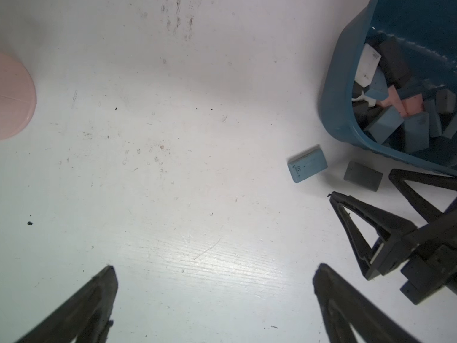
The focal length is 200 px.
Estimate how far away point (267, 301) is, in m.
0.267
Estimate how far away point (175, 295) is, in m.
0.254
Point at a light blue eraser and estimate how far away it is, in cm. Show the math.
Pixel: (431, 107)
Opposite edges: (429, 99), (436, 137)
Size in the image = √((436 - 429)² + (137 - 99)²) = 39 px
True size ≈ 4.6 cm
Depth = focal length × true size / size in the image = 200 × 4.6 / 39 = 23.6 cm
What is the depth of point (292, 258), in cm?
26.6
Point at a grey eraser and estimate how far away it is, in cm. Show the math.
Pixel: (361, 175)
Opposite edges: (346, 169), (380, 182)
Size in the image = √((380 - 346)² + (182 - 169)²) = 36 px
True size ≈ 4.8 cm
Depth = focal length × true size / size in the image = 200 × 4.8 / 36 = 26.7 cm
